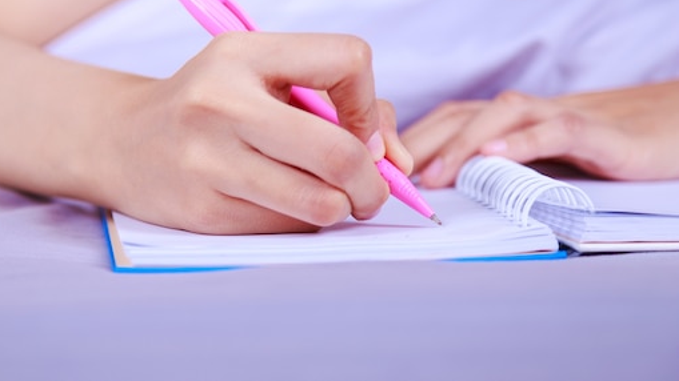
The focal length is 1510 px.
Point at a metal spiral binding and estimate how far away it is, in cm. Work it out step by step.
Location: (515, 188)
Endpoints: (459, 176), (592, 204)
Apparent size = sqrt((592 - 459)**2 + (204 - 176)**2) = 136 px
Physical size ~ 5.4 cm
Distance from the camera = focal length * physical size / apparent size = 1510 * 5.4 / 136 = 60.0 cm
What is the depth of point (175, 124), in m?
0.553
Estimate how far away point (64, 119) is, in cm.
61.8
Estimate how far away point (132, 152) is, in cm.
57.8
